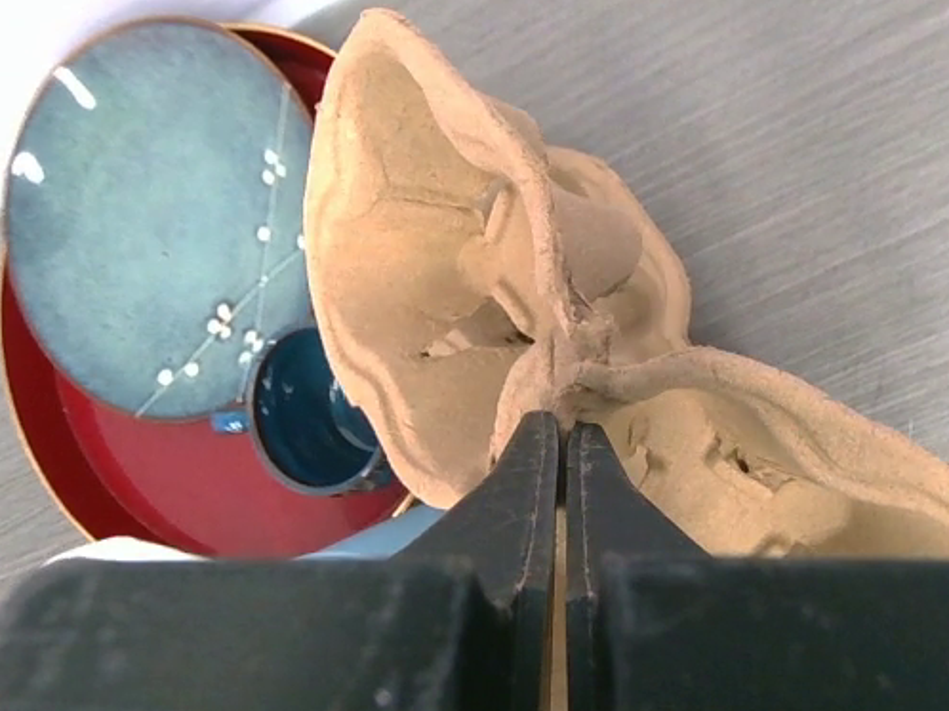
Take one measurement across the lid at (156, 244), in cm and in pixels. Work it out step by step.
Real size: about 20.7 cm
Edge pixels: (153, 416), (162, 19)
Size in the image = sqrt((162 - 153)^2 + (416 - 19)^2) = 397 px
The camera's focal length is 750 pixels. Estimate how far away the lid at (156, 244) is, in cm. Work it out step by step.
Depth = focal length * real size / size in the image = 750 * 20.7 / 397 = 39.1 cm
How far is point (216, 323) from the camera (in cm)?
40.5
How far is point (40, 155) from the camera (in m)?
0.41
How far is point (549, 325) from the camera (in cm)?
14.0
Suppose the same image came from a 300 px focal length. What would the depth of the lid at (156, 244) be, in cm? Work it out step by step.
Depth = focal length * real size / size in the image = 300 * 20.7 / 397 = 15.6 cm
